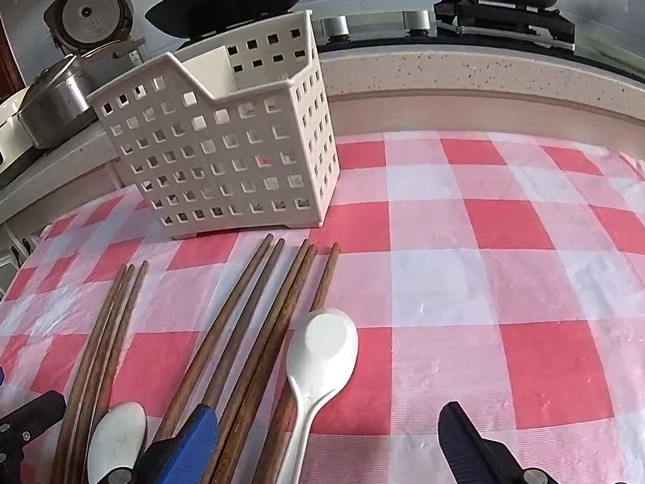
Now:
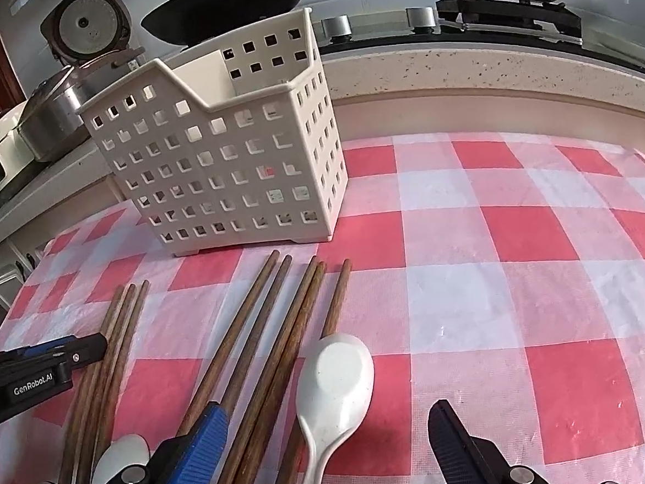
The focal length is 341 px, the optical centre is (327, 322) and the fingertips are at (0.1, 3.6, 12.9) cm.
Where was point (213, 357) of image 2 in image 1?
[209, 330]
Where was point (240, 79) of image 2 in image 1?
[242, 73]
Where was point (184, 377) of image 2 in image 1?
[180, 348]
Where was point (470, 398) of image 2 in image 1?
[446, 367]
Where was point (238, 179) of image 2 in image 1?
[237, 166]
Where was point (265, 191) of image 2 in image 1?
[262, 178]
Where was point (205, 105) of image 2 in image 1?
[211, 97]
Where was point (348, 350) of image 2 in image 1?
[335, 320]
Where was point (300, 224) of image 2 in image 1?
[293, 210]
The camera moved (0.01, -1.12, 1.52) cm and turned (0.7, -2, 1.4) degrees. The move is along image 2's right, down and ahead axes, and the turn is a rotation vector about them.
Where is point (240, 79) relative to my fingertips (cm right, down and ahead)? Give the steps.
In image 1: (242, 73)
Lens distortion: too large to triangulate
Estimated depth: about 19.6 cm
Right of the camera: about -6.3 cm
Down from the camera: about -17.7 cm
Offset = (right, down, depth) - fingertips = (-6.3, -17.7, 19.6) - (0.1, 3.6, 12.9) = (-6.4, -21.3, 6.7) cm
Is that point where the fingertips would close? no
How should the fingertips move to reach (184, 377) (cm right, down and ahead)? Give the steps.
In image 1: (180, 348)
Lens distortion: too large to triangulate
Estimated depth: about 17.9 cm
Right of the camera: about -8.1 cm
Down from the camera: about 3.1 cm
Offset = (right, down, depth) - fingertips = (-8.1, 3.1, 17.9) - (0.1, 3.6, 12.9) = (-8.2, -0.5, 5.0) cm
Is that point where the fingertips would close? no
